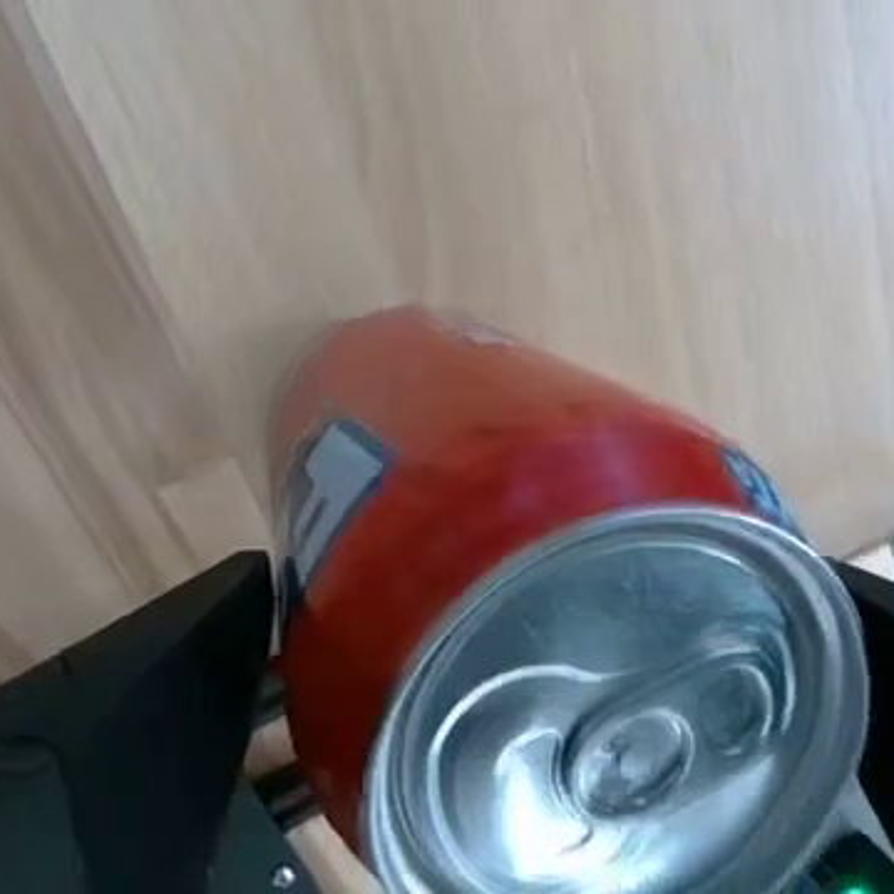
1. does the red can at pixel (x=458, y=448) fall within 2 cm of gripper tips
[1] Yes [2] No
2
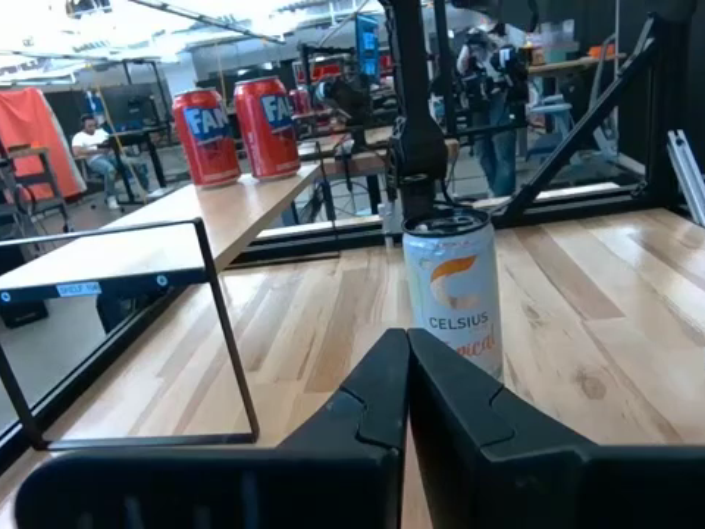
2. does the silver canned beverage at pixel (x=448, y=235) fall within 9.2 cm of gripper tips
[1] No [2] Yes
1
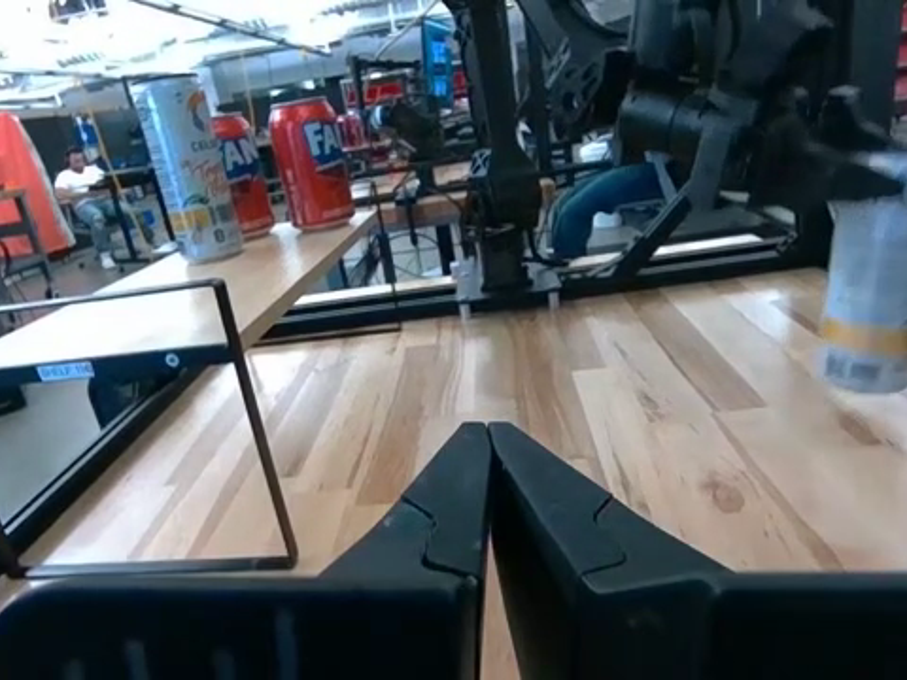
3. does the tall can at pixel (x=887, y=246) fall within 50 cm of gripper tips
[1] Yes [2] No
1
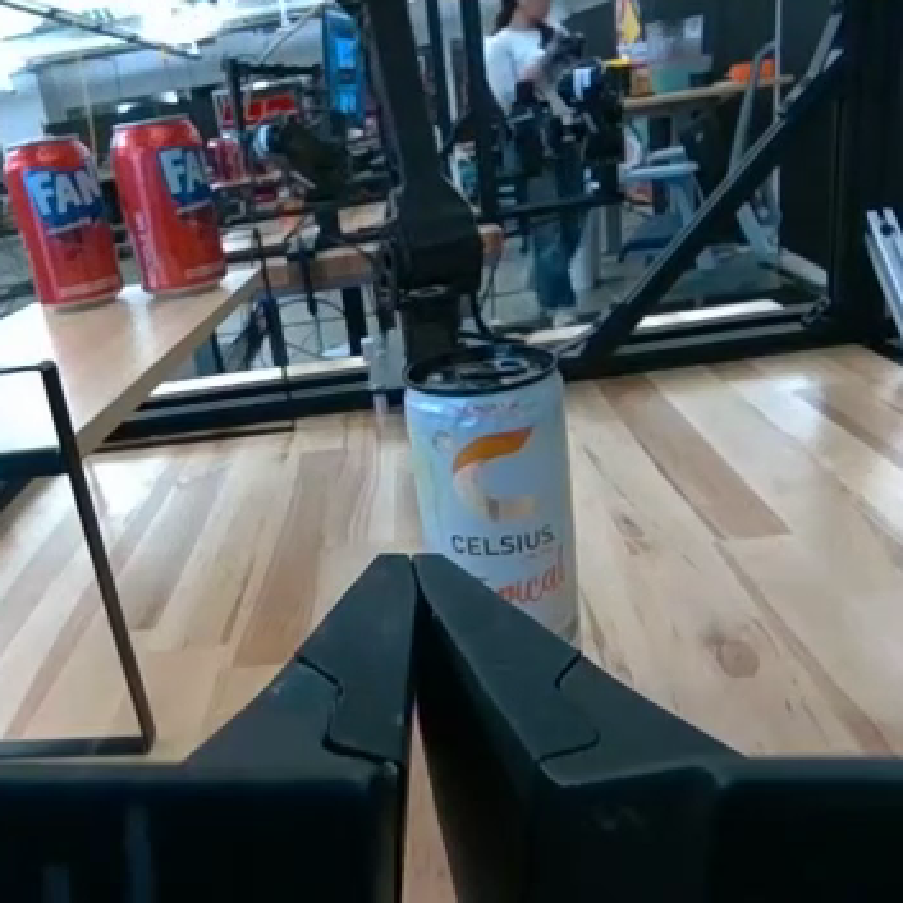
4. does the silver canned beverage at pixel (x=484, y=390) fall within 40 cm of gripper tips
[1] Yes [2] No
1
